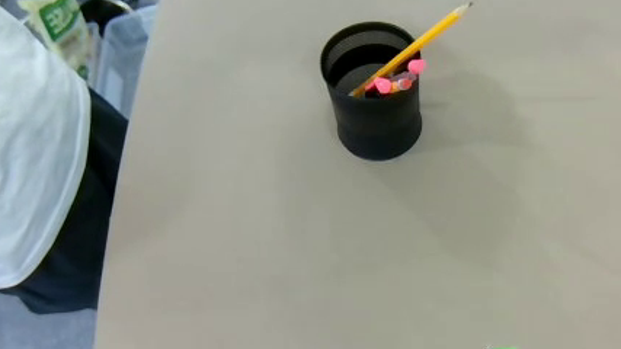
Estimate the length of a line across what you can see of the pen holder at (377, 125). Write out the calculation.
True span ≈ 12.3 cm
Edges: (362, 24), (381, 158)
Span in pixels = √((381 − 362)² + (158 − 24)²) = 135 px
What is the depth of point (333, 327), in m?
0.44
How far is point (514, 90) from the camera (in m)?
0.50
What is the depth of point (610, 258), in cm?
42.3
